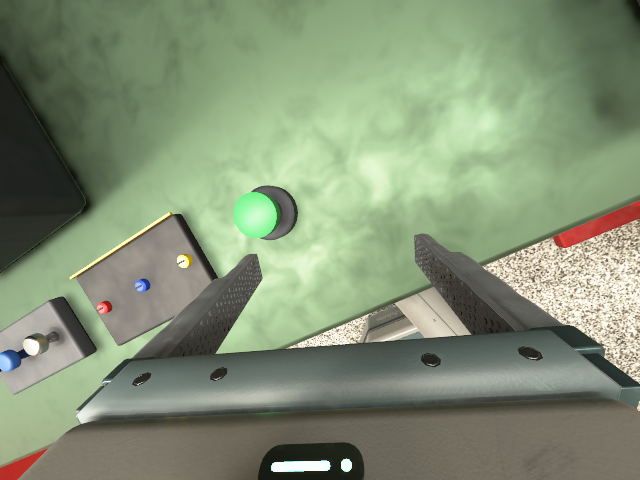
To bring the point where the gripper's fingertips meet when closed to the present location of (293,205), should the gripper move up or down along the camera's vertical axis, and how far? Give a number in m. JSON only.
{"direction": "up", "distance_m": 0.062}

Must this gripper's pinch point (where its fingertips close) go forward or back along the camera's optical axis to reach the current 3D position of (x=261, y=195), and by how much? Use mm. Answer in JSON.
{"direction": "forward", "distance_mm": 88}

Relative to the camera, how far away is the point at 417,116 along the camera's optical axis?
0.309m

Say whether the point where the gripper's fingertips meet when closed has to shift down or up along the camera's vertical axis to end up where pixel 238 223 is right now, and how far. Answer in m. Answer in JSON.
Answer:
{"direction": "up", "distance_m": 0.035}

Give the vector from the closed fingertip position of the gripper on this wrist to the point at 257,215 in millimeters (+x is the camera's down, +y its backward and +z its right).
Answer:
(-44, -88, -86)

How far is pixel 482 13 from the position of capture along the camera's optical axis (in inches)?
11.03

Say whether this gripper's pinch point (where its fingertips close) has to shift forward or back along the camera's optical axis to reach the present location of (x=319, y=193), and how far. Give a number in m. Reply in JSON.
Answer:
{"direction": "forward", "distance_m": 0.138}

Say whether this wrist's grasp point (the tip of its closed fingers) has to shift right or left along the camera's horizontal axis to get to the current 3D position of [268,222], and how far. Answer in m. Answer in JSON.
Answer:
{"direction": "left", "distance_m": 0.074}

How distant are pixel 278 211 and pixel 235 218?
0.176ft

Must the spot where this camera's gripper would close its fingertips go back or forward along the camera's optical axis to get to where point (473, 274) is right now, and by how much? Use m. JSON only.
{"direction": "back", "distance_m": 0.084}

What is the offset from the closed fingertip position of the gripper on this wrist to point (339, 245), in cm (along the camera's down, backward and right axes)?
(-0.7, -14.5, 1.5)

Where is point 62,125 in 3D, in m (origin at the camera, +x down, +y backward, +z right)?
(-0.183, -0.398, -0.412)

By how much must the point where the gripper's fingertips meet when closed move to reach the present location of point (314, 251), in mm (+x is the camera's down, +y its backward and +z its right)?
(2, -153, -20)

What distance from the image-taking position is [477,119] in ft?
0.978

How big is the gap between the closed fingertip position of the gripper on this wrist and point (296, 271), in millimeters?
173

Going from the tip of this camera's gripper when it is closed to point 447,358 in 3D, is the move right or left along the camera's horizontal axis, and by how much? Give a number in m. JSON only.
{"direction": "right", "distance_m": 0.021}

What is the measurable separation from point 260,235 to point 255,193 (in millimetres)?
51

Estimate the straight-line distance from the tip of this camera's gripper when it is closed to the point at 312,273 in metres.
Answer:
0.164

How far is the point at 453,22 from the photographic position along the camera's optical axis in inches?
11.27

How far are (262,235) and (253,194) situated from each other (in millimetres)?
50
